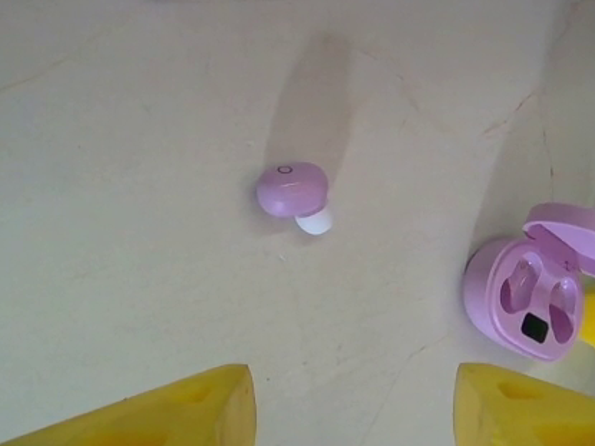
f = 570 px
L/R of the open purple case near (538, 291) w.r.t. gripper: right
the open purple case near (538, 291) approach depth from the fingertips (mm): 106
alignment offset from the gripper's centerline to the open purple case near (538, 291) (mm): right by 71 / down by 58
